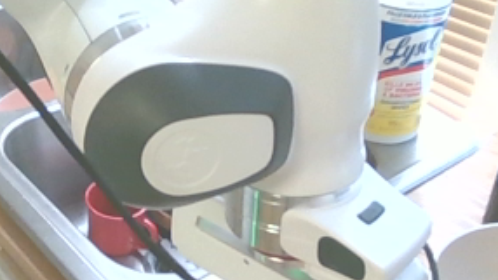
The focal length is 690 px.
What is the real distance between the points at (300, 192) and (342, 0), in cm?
11.2
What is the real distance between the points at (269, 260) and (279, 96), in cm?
16.4
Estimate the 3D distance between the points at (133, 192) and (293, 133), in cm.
8.9
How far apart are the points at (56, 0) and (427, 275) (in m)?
0.279
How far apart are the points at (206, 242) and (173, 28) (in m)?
0.212
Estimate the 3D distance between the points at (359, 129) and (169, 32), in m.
0.128
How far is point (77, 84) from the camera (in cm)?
36.2
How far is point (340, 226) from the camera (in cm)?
39.9
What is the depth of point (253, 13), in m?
0.338
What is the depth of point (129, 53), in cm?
33.9
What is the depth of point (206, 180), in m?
0.350
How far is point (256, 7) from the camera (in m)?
0.338
